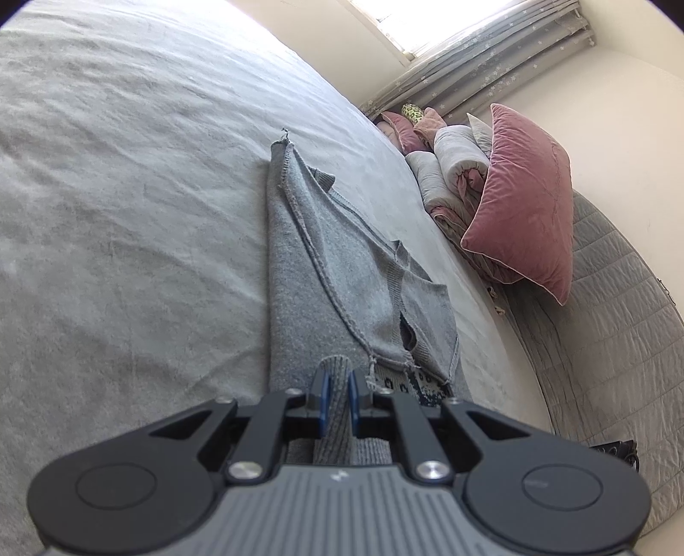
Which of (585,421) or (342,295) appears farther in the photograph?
(585,421)

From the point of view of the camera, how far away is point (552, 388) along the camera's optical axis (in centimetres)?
84.6

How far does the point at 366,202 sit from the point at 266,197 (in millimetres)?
247

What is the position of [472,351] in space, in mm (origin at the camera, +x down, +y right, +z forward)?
(84, 224, 503)

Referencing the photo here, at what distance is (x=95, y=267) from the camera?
0.110m

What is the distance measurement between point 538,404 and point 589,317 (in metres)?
0.419

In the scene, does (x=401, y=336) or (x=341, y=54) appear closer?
(x=401, y=336)

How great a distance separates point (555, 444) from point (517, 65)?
2.773 m

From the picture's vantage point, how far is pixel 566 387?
812 millimetres

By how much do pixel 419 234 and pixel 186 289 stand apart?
55.9 centimetres

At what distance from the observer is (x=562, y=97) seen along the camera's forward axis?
1.507m

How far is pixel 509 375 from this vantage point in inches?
25.43

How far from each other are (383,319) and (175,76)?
323 mm

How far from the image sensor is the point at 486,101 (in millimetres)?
1929

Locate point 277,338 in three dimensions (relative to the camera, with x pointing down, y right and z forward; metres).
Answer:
(0.020, -0.033, 0.167)

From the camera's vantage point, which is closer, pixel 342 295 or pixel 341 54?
pixel 342 295

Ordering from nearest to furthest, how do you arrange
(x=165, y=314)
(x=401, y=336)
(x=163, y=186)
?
(x=165, y=314) < (x=163, y=186) < (x=401, y=336)

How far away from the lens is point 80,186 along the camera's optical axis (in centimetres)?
11.5

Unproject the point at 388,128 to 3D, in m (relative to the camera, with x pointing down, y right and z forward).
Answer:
(-1.129, 0.320, 1.856)

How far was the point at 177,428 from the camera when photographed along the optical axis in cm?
7.4

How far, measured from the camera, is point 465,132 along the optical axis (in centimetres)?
112.8

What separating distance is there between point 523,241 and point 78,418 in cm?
96.4

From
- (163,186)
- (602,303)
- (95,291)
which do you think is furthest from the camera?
(602,303)
